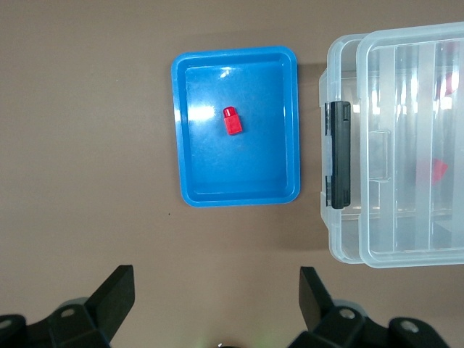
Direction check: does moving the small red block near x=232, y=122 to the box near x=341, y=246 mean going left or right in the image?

Right.

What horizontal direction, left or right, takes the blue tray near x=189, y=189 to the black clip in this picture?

Right.

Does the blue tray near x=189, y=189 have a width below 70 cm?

Yes.

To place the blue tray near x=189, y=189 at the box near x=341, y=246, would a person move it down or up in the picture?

Down.

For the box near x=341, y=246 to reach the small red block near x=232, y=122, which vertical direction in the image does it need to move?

Up.

